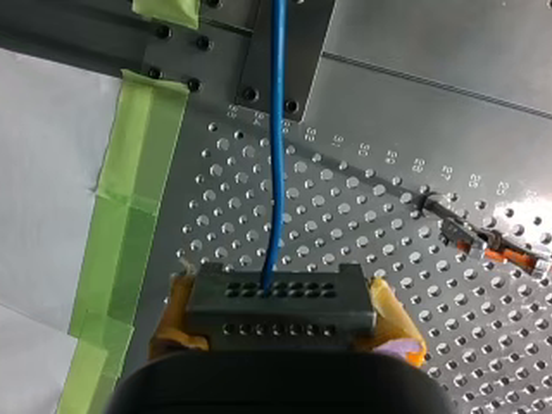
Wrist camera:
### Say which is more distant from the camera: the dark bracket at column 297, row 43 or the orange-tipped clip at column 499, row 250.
the dark bracket

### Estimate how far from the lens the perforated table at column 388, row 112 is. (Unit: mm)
approx. 370 mm

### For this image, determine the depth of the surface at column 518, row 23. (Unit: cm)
approx. 35.3 cm

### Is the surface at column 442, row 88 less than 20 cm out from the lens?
no

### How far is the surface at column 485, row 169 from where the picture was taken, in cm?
approx. 36.8 cm

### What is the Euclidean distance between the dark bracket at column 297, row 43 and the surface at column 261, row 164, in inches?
approx. 3.5 in

